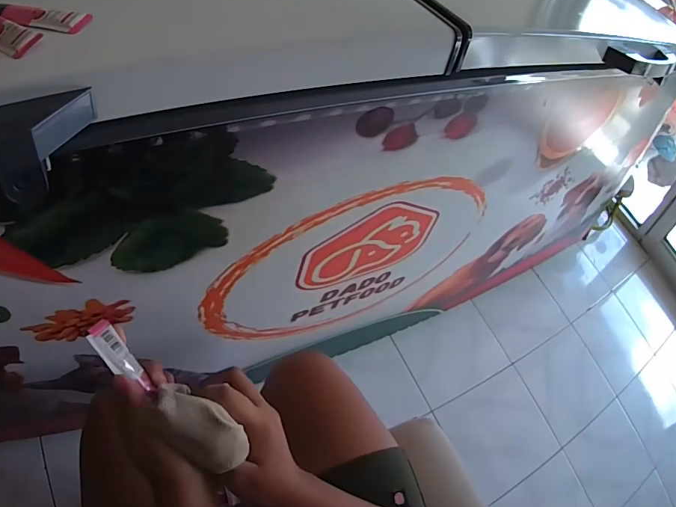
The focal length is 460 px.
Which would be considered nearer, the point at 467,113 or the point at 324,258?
the point at 467,113

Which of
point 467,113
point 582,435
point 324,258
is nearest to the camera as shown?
point 467,113

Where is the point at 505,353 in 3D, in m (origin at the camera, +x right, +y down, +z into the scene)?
(0.491, 0.296, 1.254)

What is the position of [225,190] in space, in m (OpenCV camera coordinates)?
(-0.111, -0.062, 0.442)

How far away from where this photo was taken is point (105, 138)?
320mm

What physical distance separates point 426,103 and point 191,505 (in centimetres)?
44.9

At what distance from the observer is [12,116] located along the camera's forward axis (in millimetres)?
259

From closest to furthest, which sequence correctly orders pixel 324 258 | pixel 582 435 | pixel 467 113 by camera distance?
pixel 467 113 < pixel 324 258 < pixel 582 435

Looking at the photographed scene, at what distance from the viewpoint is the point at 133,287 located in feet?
1.657

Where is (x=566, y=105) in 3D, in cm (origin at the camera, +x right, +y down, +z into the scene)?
(39.3, -22.7, 67.4)

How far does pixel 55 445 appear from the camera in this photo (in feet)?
2.771

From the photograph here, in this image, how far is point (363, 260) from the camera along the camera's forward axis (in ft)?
2.336

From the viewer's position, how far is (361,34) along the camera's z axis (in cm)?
43.1

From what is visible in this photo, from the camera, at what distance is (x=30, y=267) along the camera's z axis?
393 mm

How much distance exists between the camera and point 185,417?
284 mm

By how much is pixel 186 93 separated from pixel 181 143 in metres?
0.049

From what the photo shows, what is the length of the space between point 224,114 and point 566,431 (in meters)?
1.246

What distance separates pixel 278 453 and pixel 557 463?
1037 mm

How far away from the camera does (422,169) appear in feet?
1.916

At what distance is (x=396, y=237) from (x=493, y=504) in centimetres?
72.6

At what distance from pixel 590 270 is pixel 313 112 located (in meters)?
1.797
